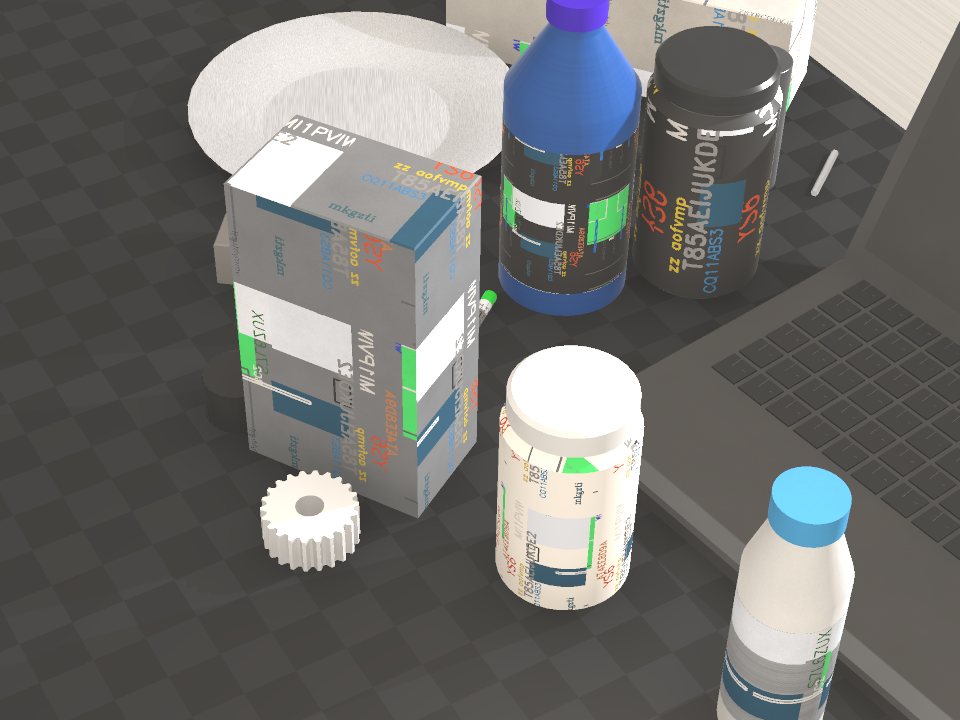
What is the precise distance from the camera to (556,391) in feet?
2.557

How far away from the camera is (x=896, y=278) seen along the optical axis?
0.986 metres

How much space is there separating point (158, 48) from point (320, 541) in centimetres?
44.5

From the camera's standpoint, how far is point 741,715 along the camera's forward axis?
77.3 centimetres

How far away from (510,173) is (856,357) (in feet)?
0.650

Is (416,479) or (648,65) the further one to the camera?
(648,65)

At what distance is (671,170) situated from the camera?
943mm

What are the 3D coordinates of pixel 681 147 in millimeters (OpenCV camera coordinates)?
(100, -105, 930)

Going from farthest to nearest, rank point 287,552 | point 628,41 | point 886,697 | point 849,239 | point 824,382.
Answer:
1. point 628,41
2. point 849,239
3. point 824,382
4. point 287,552
5. point 886,697

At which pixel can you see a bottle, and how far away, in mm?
(568, 164), 920 mm

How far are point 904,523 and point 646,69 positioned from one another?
37.1 centimetres

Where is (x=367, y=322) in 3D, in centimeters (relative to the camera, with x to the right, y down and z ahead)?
(-4.9, -1.6, 81.0)

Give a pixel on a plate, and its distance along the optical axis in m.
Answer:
[354,88], 1.131 m

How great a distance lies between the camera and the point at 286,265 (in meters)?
0.813

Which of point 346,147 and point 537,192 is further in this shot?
point 537,192

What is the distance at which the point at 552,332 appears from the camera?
0.977 metres

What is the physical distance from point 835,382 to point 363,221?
0.280m

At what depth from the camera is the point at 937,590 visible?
83.5 centimetres

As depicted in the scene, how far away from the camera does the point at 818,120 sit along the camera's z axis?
3.678ft
